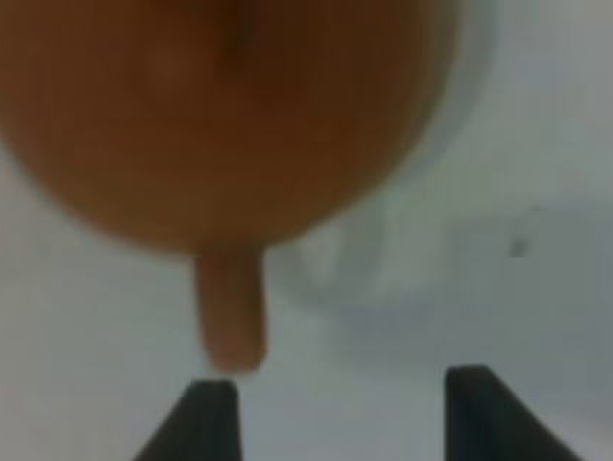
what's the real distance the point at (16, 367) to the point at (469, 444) Looks like 6.6 inches.
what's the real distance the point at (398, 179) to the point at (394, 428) Looks like 2.8 inches.
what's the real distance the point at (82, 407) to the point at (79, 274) Looks like 1.5 inches.
